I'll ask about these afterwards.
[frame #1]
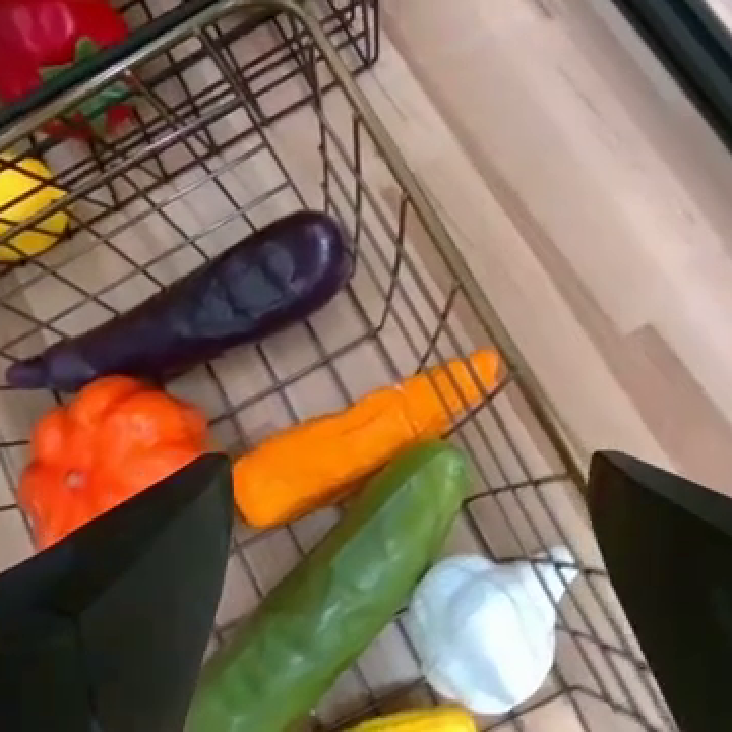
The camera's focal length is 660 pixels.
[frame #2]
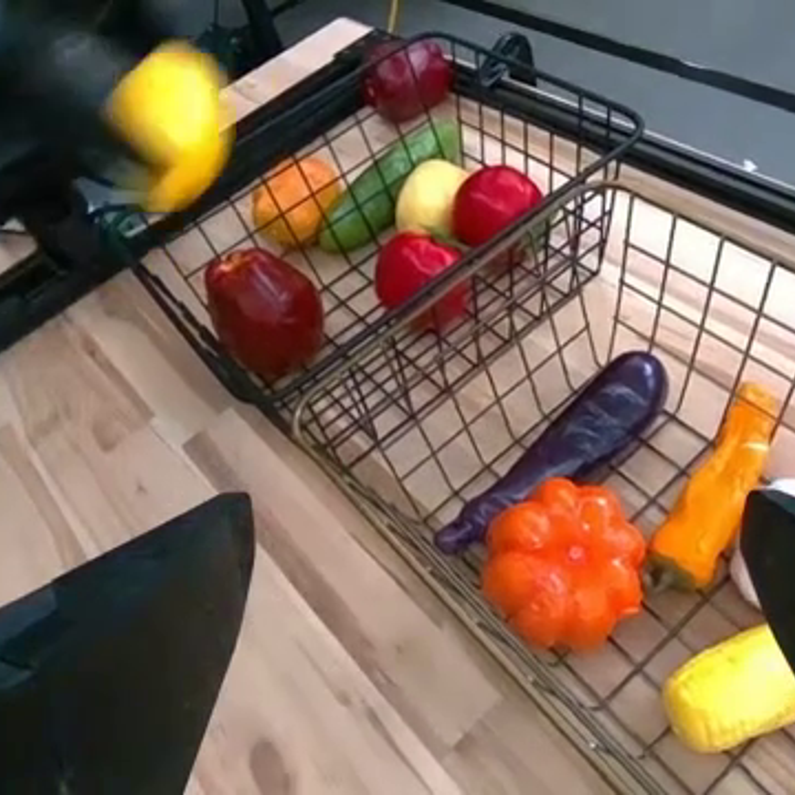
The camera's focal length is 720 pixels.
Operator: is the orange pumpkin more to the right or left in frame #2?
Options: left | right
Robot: right
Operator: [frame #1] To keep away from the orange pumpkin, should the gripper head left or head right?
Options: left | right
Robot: right
